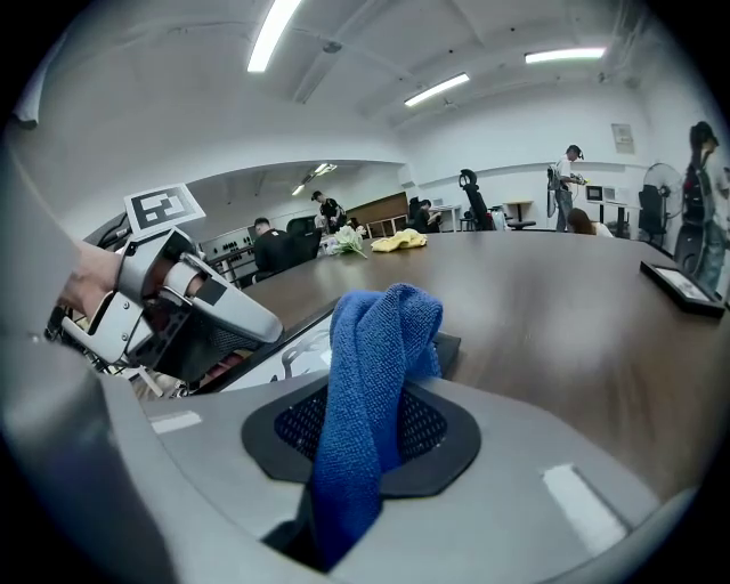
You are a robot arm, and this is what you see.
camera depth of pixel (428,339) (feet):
0.3
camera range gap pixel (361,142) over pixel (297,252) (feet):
5.1
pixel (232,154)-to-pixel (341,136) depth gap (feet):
3.3
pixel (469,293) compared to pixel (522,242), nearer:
pixel (469,293)
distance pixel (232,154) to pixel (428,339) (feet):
10.5
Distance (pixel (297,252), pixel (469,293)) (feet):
5.0
